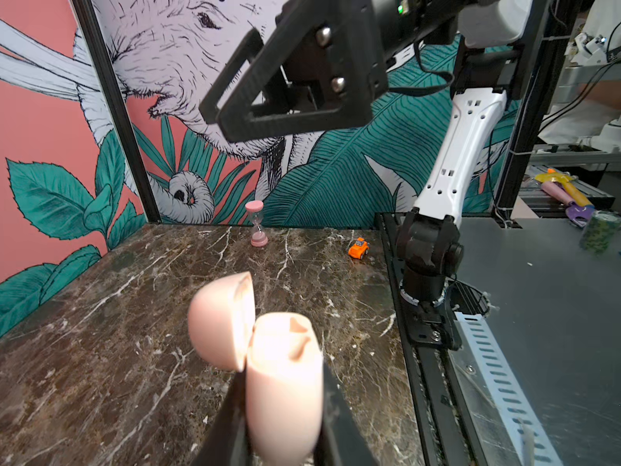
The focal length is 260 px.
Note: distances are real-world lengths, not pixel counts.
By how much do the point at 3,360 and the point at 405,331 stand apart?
66.8 cm

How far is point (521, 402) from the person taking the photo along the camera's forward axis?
35.2 cm

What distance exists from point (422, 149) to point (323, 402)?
69.4cm

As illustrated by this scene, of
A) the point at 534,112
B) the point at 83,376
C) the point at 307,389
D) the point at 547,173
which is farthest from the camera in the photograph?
the point at 547,173

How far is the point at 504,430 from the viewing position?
1.073 feet

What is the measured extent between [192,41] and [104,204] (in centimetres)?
47.3

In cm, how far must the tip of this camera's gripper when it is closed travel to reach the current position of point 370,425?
29.8

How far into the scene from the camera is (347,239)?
0.666 m

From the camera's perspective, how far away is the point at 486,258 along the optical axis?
0.582 m

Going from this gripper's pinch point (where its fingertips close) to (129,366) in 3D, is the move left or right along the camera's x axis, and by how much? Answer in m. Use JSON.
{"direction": "left", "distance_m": 0.273}

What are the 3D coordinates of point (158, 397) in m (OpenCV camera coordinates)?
(-0.214, 0.214, 0.350)

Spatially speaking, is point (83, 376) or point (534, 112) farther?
point (534, 112)

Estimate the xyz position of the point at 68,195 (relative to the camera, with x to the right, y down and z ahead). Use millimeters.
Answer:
(-598, -85, 579)

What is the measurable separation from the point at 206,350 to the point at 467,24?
1.402 feet

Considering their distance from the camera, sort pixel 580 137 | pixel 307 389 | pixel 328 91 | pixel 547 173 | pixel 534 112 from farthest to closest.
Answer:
pixel 580 137 → pixel 547 173 → pixel 534 112 → pixel 328 91 → pixel 307 389

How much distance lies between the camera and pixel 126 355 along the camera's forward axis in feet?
1.318

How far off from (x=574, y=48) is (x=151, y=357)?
91.4cm

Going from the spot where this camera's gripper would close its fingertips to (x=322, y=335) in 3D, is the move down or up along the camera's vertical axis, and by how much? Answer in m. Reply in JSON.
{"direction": "down", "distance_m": 0.106}

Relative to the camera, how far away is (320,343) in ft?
1.380

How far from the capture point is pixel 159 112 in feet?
2.277

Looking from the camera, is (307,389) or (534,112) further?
(534,112)

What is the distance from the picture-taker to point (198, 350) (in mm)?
72

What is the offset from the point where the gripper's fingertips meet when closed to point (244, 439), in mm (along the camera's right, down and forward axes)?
(-6, 2, -27)

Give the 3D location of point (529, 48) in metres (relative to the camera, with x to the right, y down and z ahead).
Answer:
(0.286, -0.227, 0.373)

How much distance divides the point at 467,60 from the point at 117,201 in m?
0.877

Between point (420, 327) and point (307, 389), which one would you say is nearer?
point (307, 389)

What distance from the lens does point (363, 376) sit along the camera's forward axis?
0.378 meters
